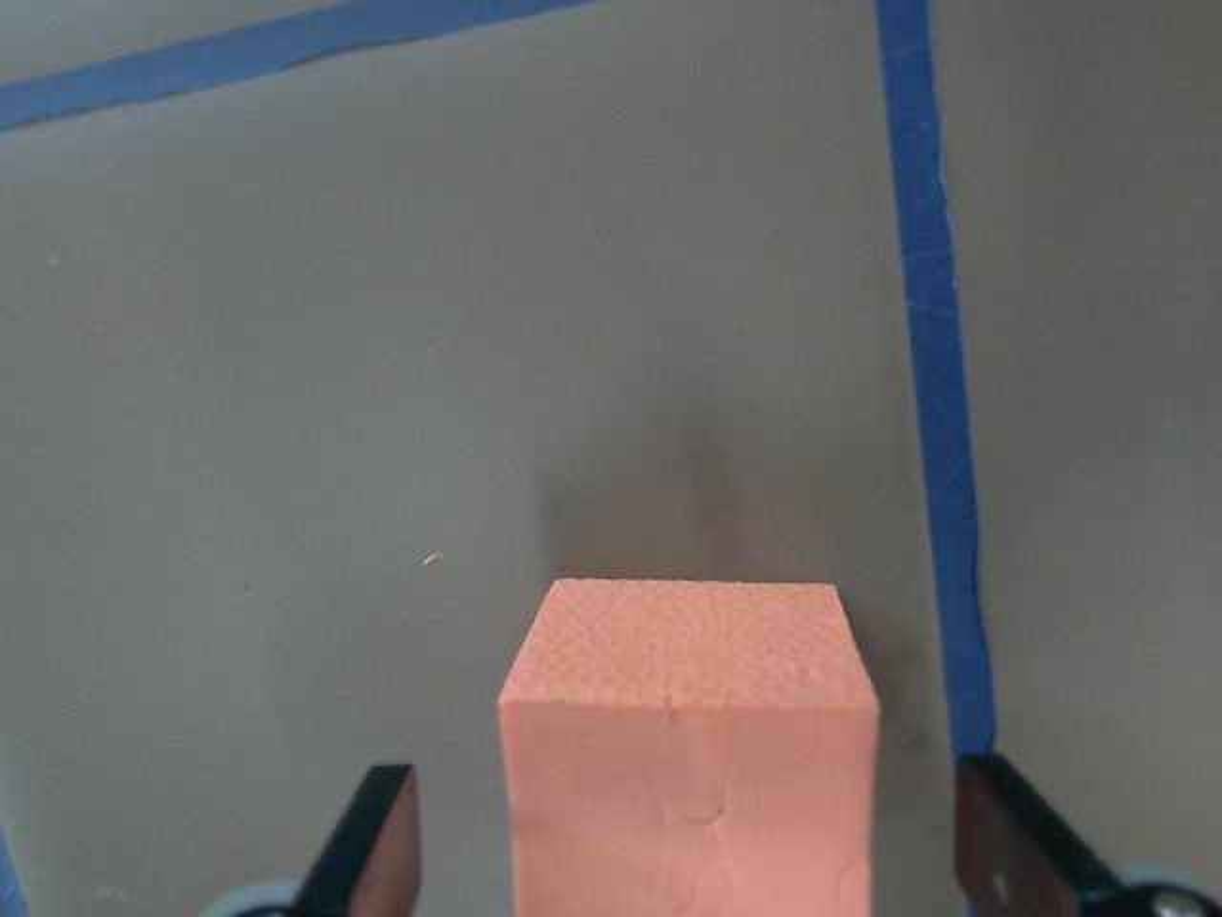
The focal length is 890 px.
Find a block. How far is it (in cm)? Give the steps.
Pixel: (690, 725)
Endpoints: (503, 747), (875, 747)
Size in the image = 875 - 503 = 372 px
Actual size ≈ 5.5 cm
Depth = focal length * actual size / size in the image = 890 * 5.5 / 372 = 13.2 cm
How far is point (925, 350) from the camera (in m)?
0.178
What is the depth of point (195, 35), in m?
0.181
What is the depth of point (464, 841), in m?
0.210
